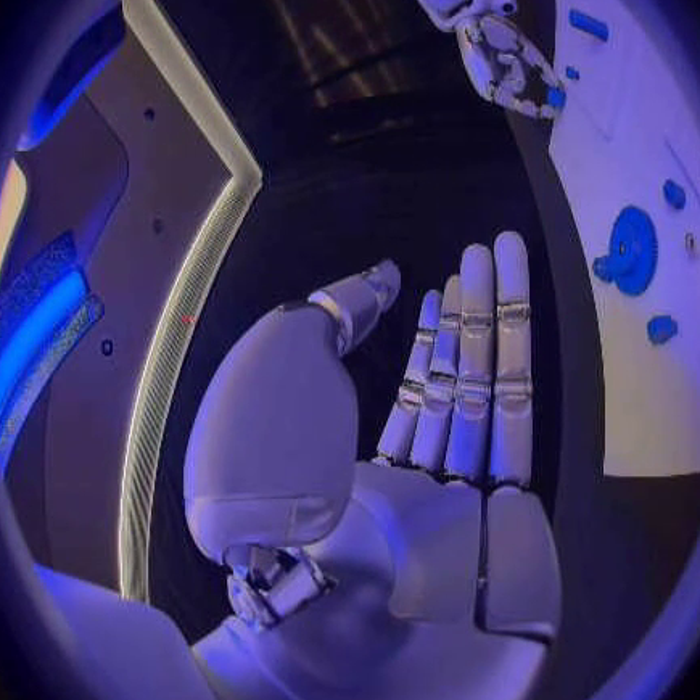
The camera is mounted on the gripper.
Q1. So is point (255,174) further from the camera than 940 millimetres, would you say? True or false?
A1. True.

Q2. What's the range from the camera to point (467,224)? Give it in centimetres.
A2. About 58.8 centimetres.

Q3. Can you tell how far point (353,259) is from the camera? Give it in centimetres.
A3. About 74.3 centimetres.

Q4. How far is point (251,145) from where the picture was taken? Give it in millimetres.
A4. About 1145 millimetres.

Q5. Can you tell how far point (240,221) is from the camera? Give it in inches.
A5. About 47.8 inches.

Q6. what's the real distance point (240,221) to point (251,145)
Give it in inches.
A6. About 17.9 inches.

